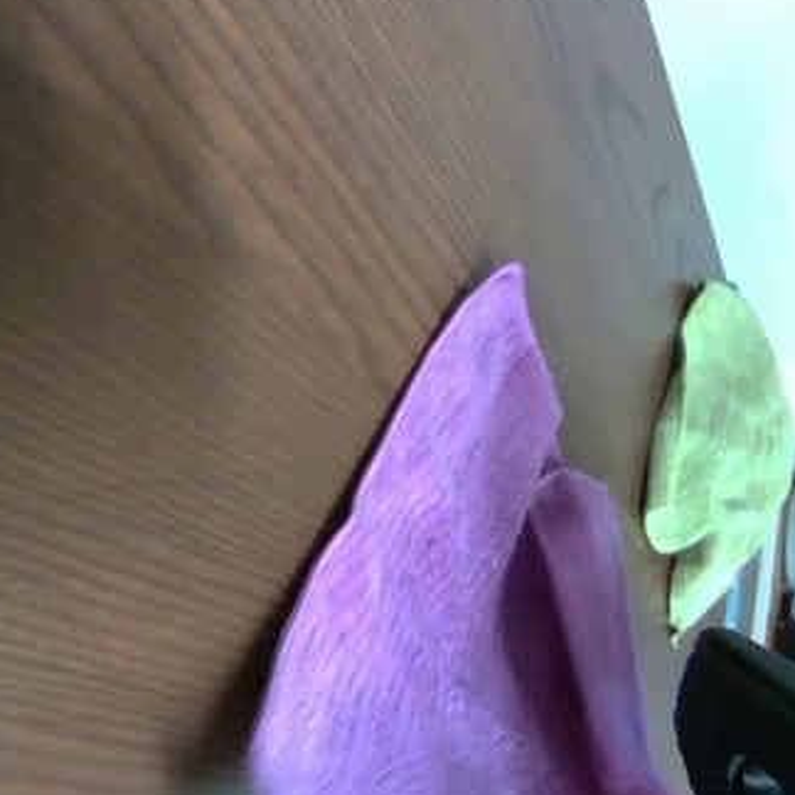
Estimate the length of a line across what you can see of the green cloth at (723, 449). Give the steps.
Real size: about 27.4 cm
Endpoints: (699, 617), (745, 300)
Size in the image = sqrt((745 - 699)^2 + (617 - 300)^2) = 320 px
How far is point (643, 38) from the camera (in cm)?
51.8
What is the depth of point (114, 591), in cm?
19.6
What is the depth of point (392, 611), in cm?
28.7
